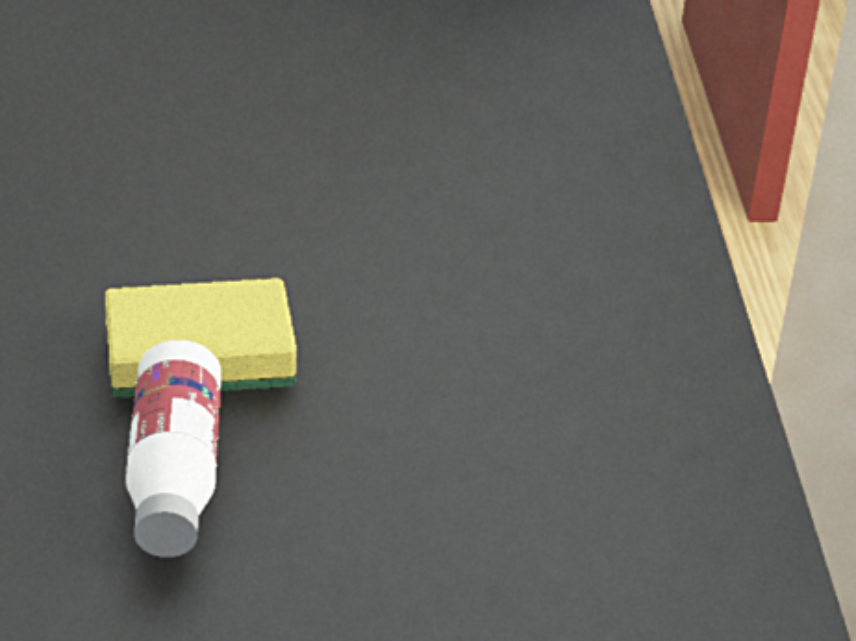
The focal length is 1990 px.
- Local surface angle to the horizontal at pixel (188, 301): 0 degrees
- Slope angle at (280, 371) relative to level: 88 degrees
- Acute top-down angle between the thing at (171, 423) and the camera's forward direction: 5 degrees
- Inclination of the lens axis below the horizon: 38 degrees
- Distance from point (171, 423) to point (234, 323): 11 centimetres
